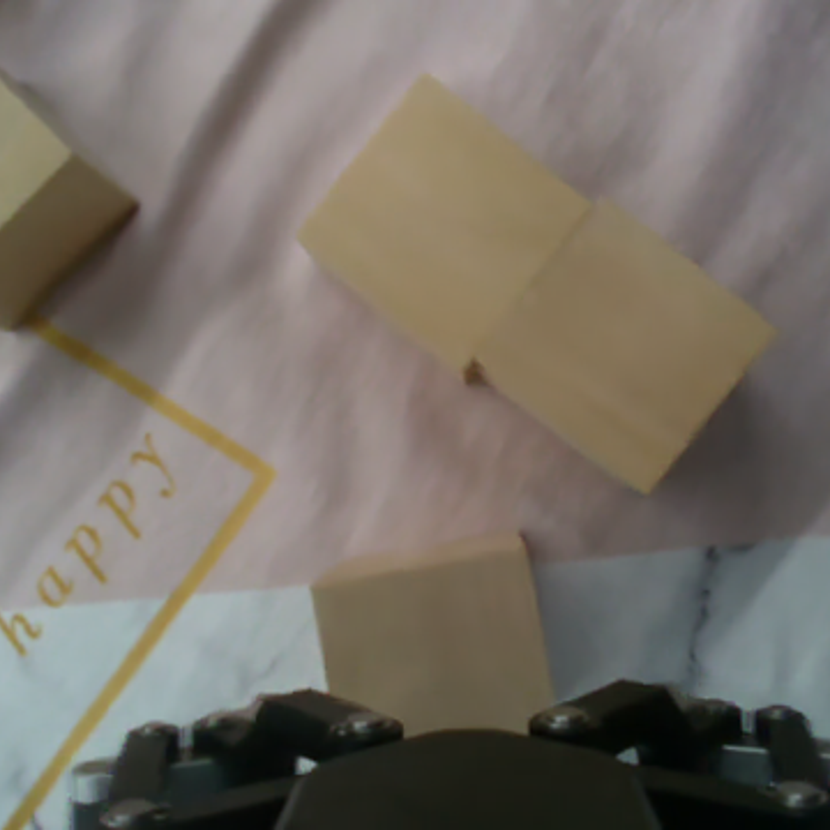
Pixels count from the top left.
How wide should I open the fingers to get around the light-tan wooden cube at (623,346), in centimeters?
6.0

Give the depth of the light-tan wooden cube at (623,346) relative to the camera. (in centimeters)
28.4

